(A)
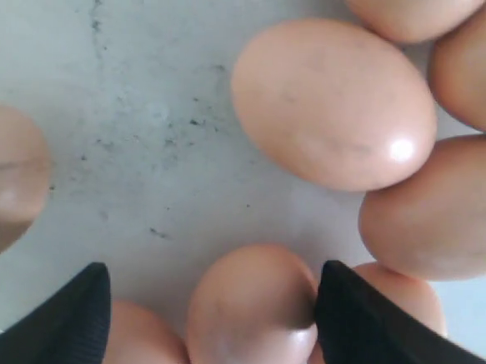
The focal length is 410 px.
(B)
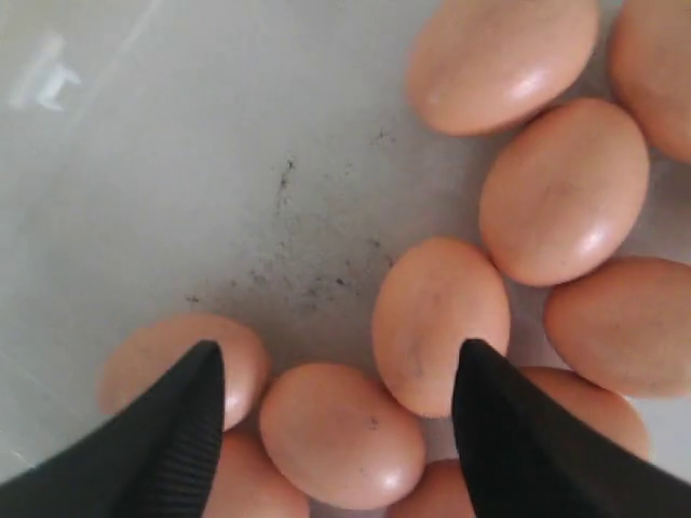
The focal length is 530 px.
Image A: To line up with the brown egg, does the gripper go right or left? Right
